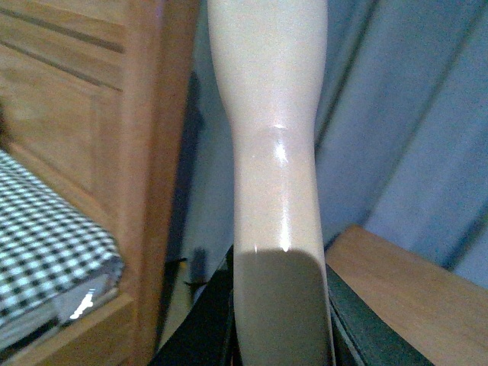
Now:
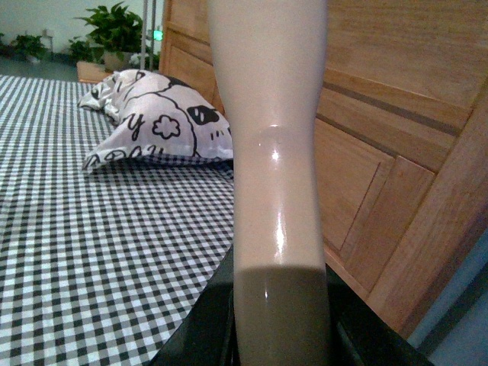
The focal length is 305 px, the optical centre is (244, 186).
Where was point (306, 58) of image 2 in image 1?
[309, 60]
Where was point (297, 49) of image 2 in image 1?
[301, 52]
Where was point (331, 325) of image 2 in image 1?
on the gripper
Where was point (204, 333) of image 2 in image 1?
on the gripper
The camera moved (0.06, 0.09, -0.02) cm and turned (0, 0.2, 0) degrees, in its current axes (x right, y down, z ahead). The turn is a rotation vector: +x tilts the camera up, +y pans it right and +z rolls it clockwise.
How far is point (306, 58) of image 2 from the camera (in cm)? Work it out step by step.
Same point in image 1: (309, 60)
Lens distortion: small
Without the rotation = (309, 60) rotated by (0, -0.2, 0) degrees = (308, 60)
Disparity in x = 308 − 306 = 2 px, too small to triangulate
Depth by eye ≈ 9.1 cm
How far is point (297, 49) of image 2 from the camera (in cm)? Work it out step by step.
Same point in image 1: (301, 52)
Lens distortion: small
Without the rotation = (301, 52) rotated by (0, -0.2, 0) degrees = (300, 52)
Disparity in x = 300 − 297 = 3 px, too small to triangulate
Depth by eye ≈ 9.0 cm
